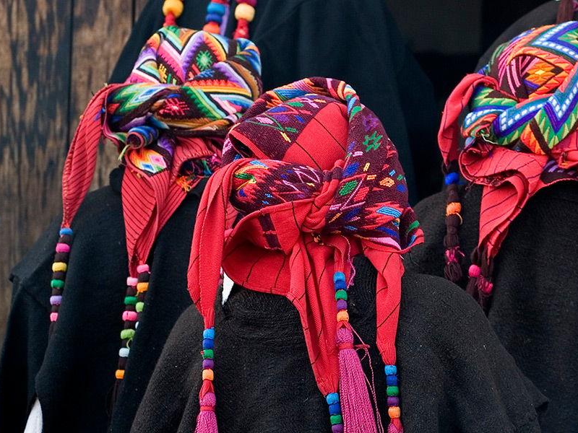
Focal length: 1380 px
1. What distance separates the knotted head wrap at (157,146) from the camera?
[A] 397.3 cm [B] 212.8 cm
B
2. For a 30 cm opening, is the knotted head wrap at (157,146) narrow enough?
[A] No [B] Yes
B
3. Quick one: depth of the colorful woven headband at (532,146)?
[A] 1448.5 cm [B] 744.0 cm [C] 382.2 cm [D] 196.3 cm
D
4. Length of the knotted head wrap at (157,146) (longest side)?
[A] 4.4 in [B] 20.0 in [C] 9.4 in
B
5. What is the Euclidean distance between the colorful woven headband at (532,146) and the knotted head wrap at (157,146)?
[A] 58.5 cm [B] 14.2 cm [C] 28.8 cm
A
